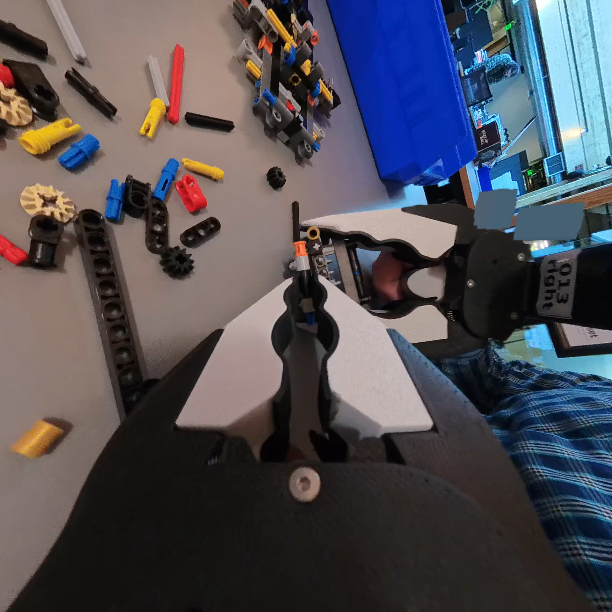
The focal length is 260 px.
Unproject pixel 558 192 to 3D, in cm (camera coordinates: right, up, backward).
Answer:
(437.8, 196.9, -445.0)

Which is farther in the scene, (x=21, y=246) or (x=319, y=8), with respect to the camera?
(x=319, y=8)

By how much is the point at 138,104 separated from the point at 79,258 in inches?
3.13

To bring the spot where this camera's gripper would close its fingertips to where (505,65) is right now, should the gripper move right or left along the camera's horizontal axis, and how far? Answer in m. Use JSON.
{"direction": "right", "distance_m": 3.343}

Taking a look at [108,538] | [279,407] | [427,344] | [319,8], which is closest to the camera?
[108,538]

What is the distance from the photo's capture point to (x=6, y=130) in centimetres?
8.1

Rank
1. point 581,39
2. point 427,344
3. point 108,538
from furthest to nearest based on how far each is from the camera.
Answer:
point 581,39 → point 427,344 → point 108,538

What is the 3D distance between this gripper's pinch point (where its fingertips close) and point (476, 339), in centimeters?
12.7

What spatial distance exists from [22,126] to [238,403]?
0.116 meters

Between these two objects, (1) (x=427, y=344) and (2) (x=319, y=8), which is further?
(2) (x=319, y=8)

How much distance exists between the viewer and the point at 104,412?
8.9 centimetres

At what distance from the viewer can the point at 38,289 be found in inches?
3.22

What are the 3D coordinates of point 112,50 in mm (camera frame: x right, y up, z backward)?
(-84, 112, -112)

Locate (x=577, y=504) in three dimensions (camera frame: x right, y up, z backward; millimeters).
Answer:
(176, -129, -166)

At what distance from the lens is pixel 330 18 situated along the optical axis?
315 mm

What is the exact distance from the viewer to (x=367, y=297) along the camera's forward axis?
17.1 cm

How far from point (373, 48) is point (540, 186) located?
6551mm

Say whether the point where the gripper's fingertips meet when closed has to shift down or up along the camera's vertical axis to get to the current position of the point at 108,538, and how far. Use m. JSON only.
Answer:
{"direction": "down", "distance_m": 0.054}

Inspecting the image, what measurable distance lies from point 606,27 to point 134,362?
7.252 m

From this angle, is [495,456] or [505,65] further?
[505,65]

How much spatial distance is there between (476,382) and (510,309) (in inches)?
7.59

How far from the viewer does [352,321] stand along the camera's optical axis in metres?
0.099

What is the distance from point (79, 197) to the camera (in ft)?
0.309

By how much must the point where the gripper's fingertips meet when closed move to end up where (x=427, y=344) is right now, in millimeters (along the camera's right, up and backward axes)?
(81, -41, -20)

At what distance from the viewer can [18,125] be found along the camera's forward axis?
0.084 metres

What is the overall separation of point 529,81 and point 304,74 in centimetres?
710.5

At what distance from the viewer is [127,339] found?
0.304ft
